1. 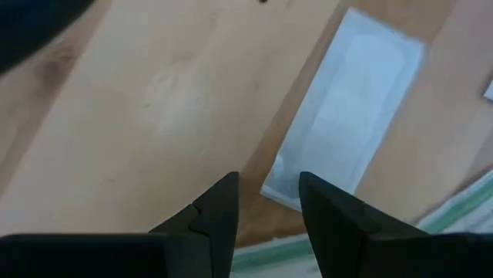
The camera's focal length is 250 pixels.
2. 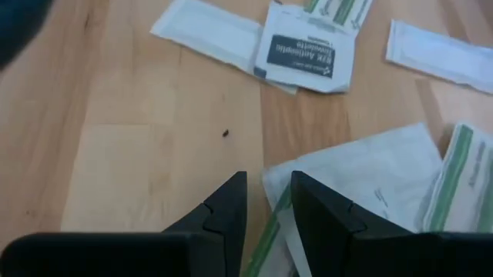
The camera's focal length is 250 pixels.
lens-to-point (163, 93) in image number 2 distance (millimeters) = 129
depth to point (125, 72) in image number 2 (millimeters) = 132
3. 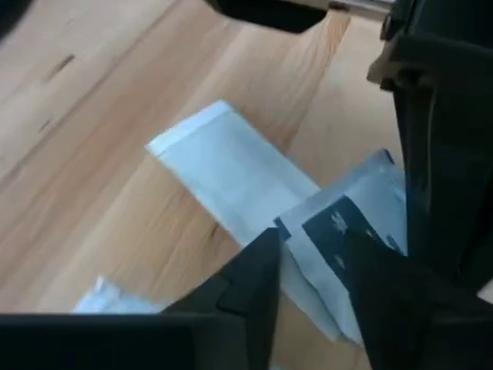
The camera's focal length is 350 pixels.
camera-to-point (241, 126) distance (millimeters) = 121
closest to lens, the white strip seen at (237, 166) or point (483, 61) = point (483, 61)
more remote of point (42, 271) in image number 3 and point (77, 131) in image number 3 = point (77, 131) in image number 3
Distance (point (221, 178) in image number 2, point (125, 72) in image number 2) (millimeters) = 77
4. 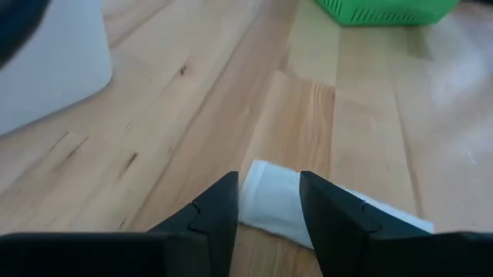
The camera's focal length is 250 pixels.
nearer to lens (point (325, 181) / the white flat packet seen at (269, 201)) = point (325, 181)
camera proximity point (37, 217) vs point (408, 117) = point (37, 217)
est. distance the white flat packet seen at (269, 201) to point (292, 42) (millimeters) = 151
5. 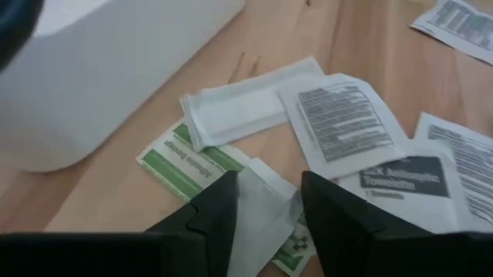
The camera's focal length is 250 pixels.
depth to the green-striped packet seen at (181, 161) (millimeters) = 113
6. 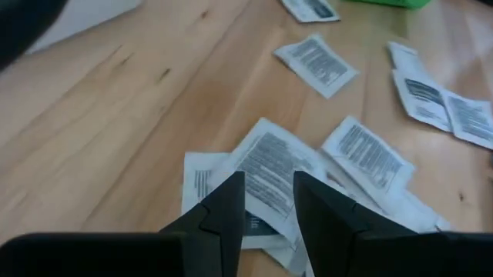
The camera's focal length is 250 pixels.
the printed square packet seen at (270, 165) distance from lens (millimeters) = 149
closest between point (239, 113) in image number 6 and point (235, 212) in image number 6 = point (235, 212) in image number 6
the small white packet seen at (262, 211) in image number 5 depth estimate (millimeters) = 103
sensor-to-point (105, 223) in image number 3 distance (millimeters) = 103
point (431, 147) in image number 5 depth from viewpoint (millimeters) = 118
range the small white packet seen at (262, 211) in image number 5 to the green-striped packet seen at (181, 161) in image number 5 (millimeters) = 42
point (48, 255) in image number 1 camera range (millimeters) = 35
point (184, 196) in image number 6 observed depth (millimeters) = 128
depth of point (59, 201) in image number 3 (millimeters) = 105
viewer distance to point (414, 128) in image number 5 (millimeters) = 123
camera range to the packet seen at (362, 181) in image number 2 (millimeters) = 119
